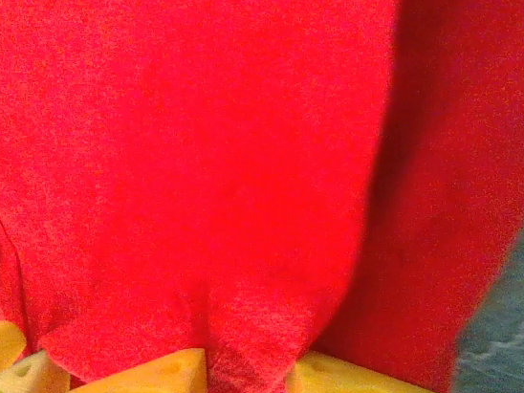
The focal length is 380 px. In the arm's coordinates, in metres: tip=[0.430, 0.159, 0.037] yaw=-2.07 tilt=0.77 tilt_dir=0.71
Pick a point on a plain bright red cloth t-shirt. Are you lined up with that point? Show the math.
Plain bright red cloth t-shirt: at (184, 169)
Where the gripper would land, going straight down: (246, 365)
Error right in the image ≈ -0.029 m
Error up in the image ≈ 0.047 m
Image right, in the arm's axes = (cos(yaw), sin(yaw)) = (cos(-2.07), sin(-2.07)) = (-0.479, -0.878)
Image up, in the arm's axes = (-sin(yaw), cos(yaw)) = (0.878, -0.479)
Move = error right · image right + error up · image up = -0.029 · (-0.479, -0.878) + 0.047 · (0.878, -0.479) = (0.055, 0.003) m
Goal = tip + move = (0.430, 0.159) + (0.055, 0.003) = (0.485, 0.162) m
Distance to move = √(0.055² + 0.003²) = 0.055 m
Lined up (within 0.02 m)? 0.055 ≥ 0.02, so no
